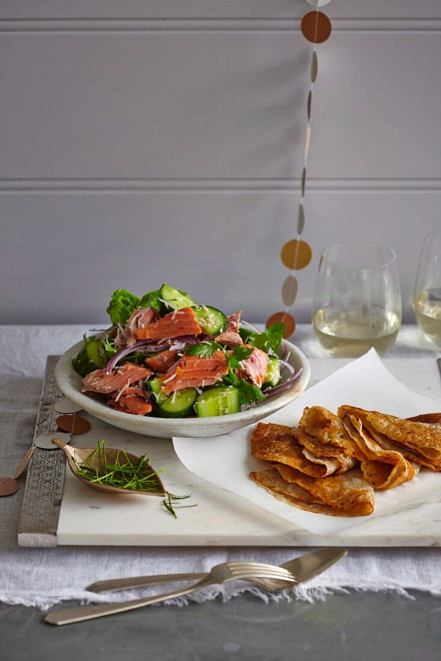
How long is the knife, measured along its longest visible side? Answer: ~22.0 centimeters
Compute the real length of the white ceramic bowl. Answer: ~22.2 centimeters
Measure longest side of the fork. Answer: ~20.0 centimeters
